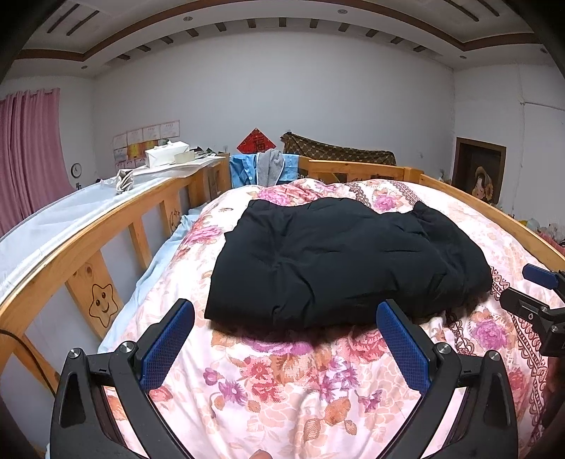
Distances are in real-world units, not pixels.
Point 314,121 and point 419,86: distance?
Close to 1614 mm.
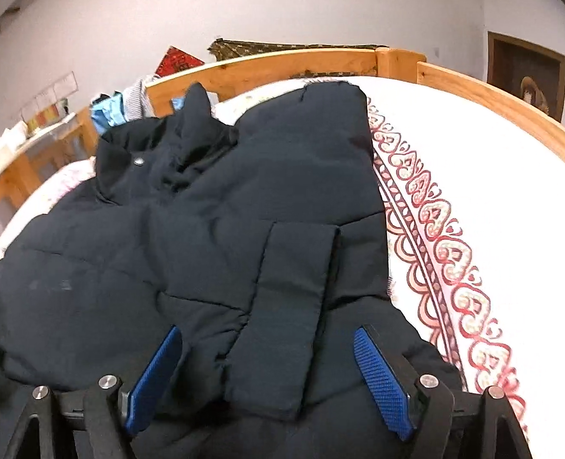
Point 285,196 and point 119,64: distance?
Close to 2372 mm.
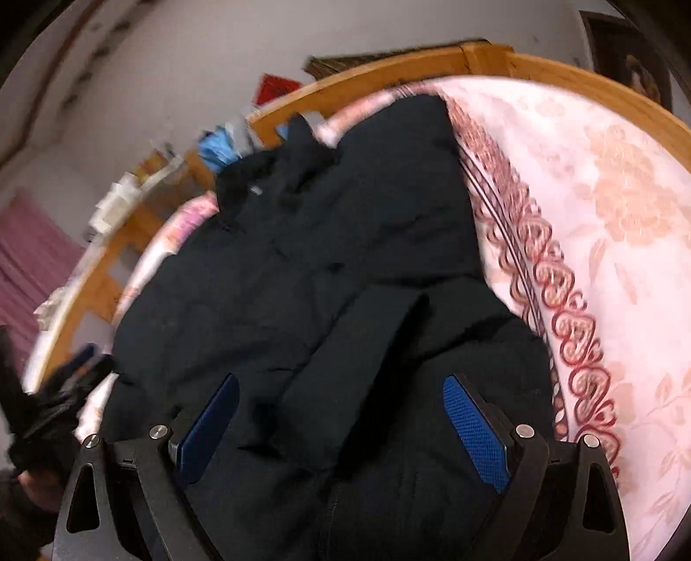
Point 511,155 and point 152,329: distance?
Close to 392 mm.
